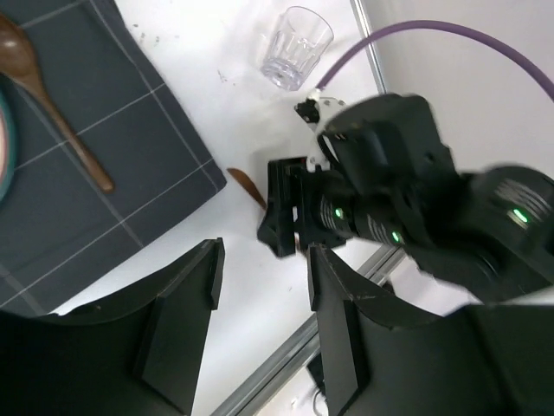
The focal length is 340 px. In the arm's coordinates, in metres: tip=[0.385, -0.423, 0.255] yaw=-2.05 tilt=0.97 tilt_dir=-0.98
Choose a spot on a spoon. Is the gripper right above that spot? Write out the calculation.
Spoon: pixel (18, 60)
Where the gripper would land: (140, 214)
Error right in the image: about -0.093 m
Error up in the image: about 0.127 m
Image right, in the arm's axes = (cos(yaw), sin(yaw)) = (cos(-2.05), sin(-2.05)) = (-0.461, -0.887)
Image up, in the arm's axes = (-sin(yaw), cos(yaw)) = (0.887, -0.461)
Move = error right * image right + error up * image up = -0.093 * (-0.461, -0.887) + 0.127 * (0.887, -0.461) = (0.156, 0.024) m
Target = tip + move = (0.385, -0.423) + (0.156, 0.024) = (0.541, -0.399) m
Distance to move = sqrt(0.156^2 + 0.024^2) = 0.158 m
Lined up (within 0.02 m)? 0.158 >= 0.02, so no
